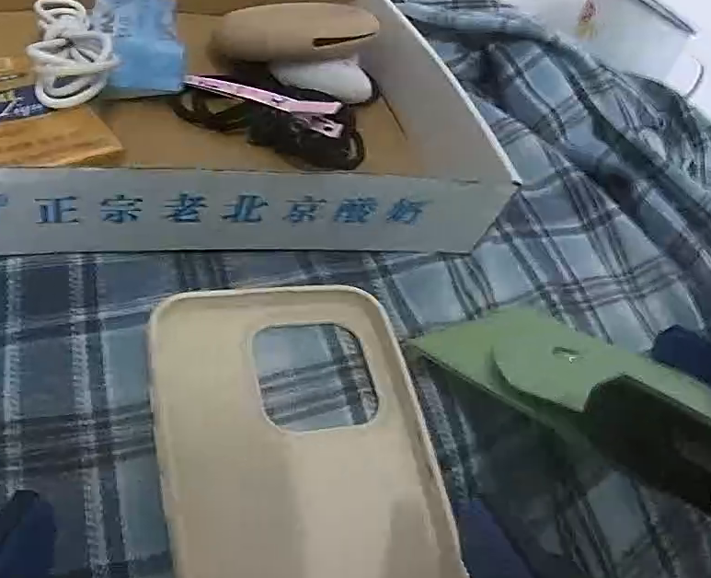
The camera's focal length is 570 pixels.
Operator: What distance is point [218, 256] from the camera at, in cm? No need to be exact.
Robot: around 18 cm
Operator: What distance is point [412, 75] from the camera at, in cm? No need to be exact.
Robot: around 26 cm
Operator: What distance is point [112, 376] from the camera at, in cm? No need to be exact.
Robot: around 14 cm
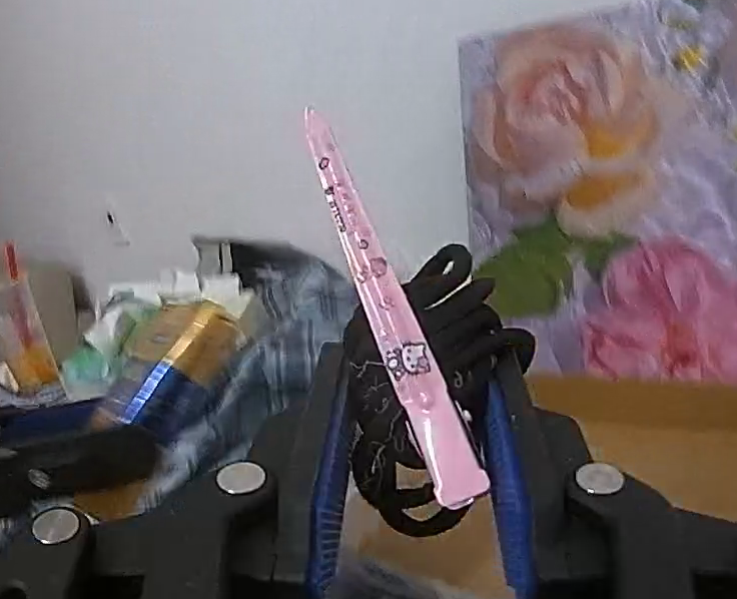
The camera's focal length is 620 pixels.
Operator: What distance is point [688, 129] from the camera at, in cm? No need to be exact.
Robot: around 38 cm
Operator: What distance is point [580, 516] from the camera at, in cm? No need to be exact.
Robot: around 8 cm
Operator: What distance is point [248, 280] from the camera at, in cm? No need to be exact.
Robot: around 77 cm
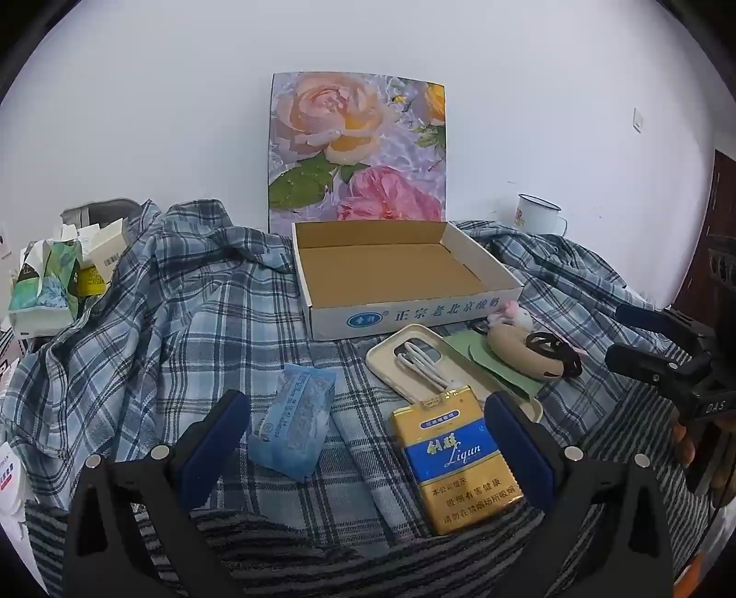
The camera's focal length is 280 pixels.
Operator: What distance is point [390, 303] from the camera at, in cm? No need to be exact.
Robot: around 24 cm
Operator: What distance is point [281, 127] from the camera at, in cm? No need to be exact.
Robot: around 36 cm
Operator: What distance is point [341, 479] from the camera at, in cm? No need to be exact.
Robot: around 15 cm
